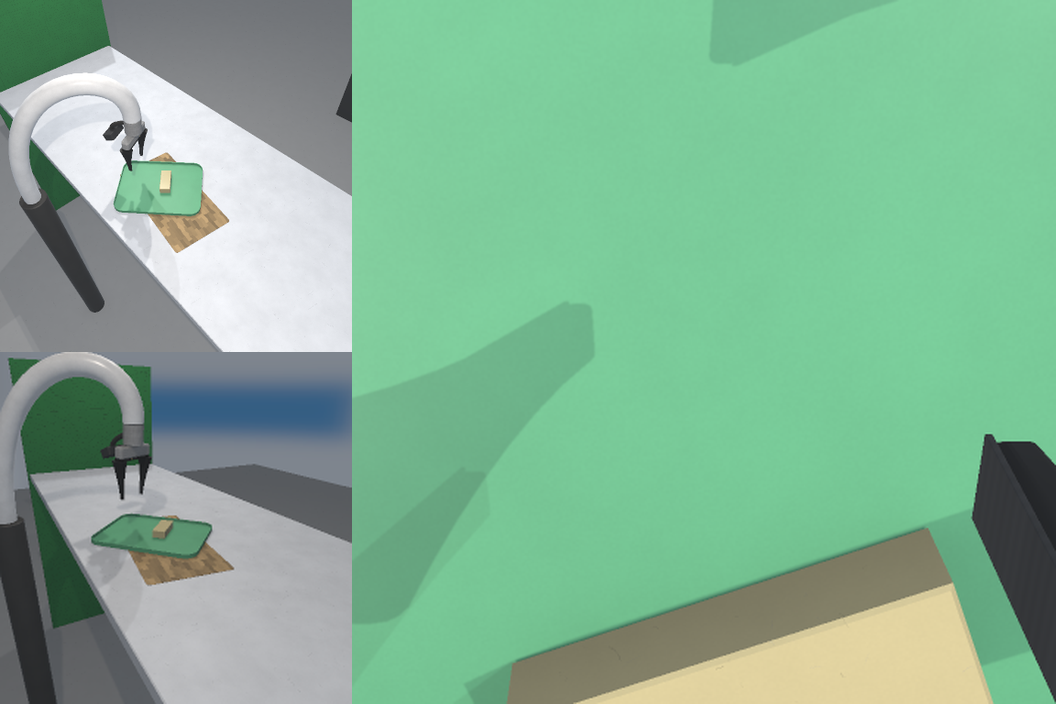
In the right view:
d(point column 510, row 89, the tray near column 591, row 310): 0.040 m
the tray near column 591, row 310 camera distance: 0.206 m
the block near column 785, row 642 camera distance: 0.210 m
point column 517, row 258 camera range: 0.201 m
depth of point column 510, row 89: 0.190 m
